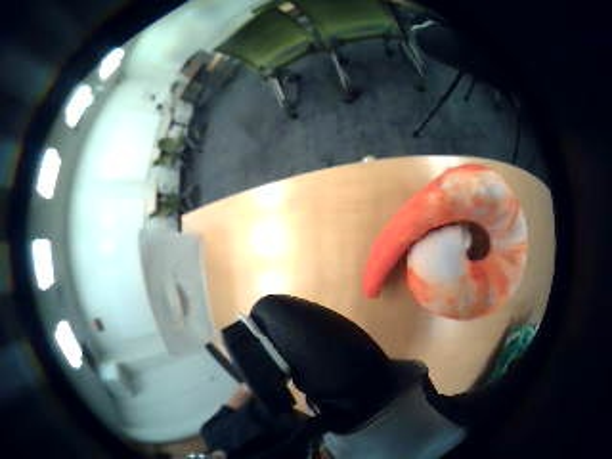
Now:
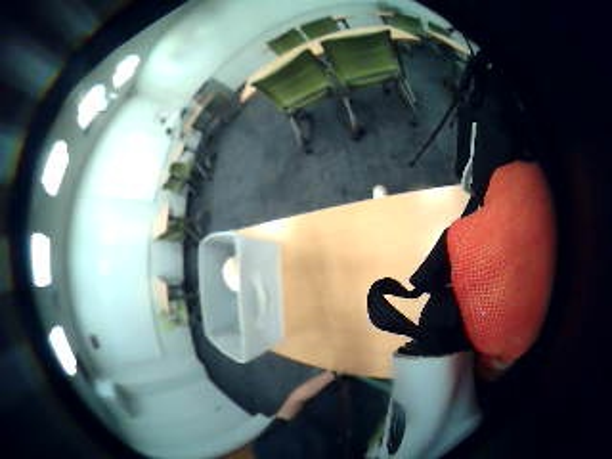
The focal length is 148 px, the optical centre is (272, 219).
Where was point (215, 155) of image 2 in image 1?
[204, 126]
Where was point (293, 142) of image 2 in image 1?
[277, 107]
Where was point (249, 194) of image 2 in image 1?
[234, 166]
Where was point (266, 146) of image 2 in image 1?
[252, 113]
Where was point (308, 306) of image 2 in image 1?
[227, 315]
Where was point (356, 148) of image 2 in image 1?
[348, 111]
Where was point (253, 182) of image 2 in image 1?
[237, 153]
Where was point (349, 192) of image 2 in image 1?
[335, 159]
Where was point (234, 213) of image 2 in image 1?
[220, 187]
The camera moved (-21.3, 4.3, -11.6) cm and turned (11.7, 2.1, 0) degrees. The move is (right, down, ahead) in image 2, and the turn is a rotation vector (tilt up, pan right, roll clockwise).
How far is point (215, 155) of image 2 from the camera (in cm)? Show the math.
Match in image 1: (204, 126)
Lens distortion: too large to triangulate
Depth ≈ 267.7 cm
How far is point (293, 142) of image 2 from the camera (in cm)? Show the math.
Match in image 1: (277, 107)
Lens distortion: too large to triangulate
Depth ≈ 150.6 cm
